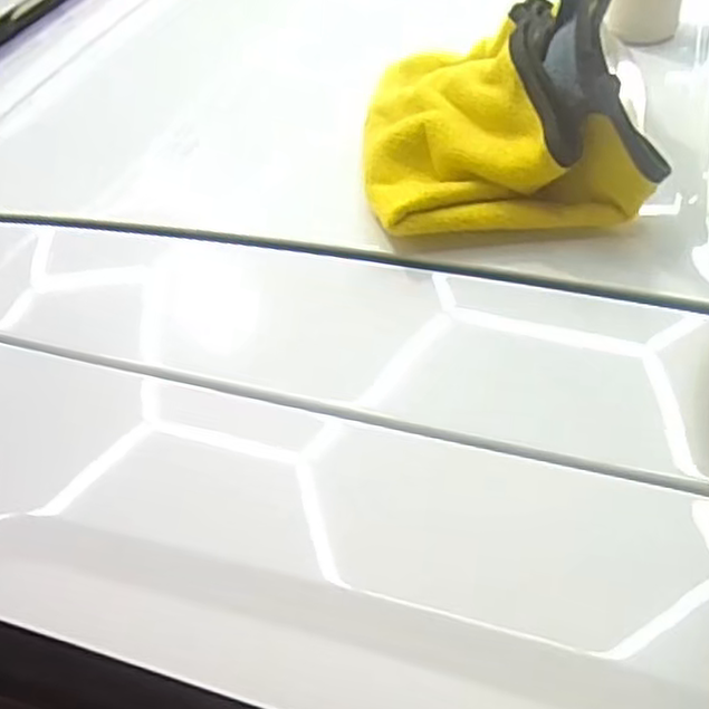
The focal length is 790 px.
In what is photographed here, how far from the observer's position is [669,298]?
38.3cm

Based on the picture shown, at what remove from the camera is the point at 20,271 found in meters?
1.265

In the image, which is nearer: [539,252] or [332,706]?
[539,252]

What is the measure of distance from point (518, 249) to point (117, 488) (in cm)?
82.9

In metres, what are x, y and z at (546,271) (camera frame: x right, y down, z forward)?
(0.098, -0.042, 0.400)

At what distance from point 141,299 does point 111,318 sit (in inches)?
2.73

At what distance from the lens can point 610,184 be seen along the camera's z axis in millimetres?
401

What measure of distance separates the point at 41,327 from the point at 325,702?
2.285 ft

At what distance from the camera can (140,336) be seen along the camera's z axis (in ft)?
4.783

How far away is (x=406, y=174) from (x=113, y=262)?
3.481 ft

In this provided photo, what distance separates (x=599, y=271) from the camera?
39.6cm

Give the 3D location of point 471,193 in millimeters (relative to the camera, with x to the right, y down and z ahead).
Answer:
(62, -85, 412)

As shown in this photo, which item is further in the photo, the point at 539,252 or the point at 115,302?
the point at 115,302

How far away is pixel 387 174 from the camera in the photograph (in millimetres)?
443

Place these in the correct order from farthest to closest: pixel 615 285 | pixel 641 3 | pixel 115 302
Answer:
pixel 115 302, pixel 641 3, pixel 615 285

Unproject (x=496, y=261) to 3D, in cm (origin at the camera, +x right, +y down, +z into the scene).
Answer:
(7.4, -4.8, 40.7)

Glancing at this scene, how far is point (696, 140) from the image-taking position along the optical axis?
469 millimetres

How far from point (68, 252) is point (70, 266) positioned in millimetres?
23

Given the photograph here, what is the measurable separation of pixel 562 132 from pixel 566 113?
0.011m

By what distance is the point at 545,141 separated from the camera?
0.383m

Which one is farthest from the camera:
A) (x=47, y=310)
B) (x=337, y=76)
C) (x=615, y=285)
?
(x=47, y=310)

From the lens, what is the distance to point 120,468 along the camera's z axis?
1.092m

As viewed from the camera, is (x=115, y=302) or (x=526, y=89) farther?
(x=115, y=302)
